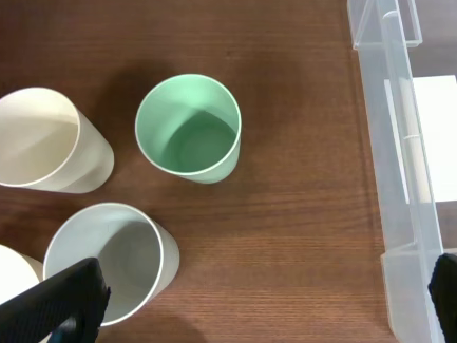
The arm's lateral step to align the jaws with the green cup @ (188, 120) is 7.7cm to the left.
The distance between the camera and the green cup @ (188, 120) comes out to 31.4cm.
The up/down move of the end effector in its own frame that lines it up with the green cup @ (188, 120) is 3.8cm down.
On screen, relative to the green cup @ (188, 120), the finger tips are lower.
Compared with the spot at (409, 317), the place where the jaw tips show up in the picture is higher.
